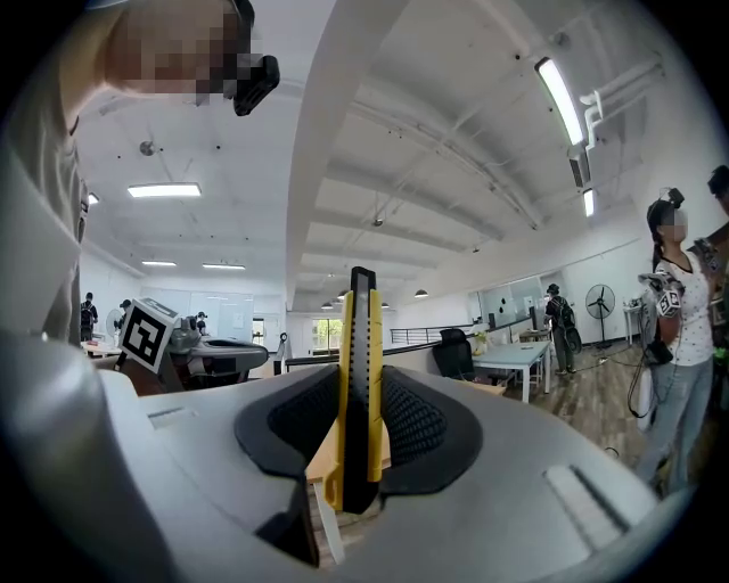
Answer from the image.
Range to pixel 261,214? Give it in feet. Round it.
11
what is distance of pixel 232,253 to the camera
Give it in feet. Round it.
15
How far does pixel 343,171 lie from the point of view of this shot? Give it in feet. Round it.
8
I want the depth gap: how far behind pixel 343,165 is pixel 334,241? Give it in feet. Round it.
9
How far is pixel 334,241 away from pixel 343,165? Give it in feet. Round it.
9
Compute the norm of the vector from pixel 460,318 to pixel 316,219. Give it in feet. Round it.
20
